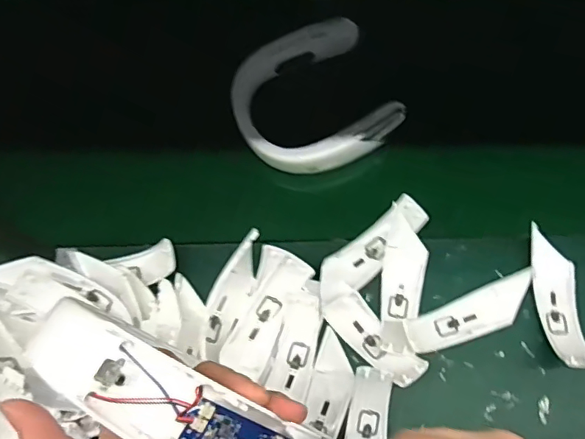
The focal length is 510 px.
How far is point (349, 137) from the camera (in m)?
0.663
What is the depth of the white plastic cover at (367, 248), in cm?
63.5
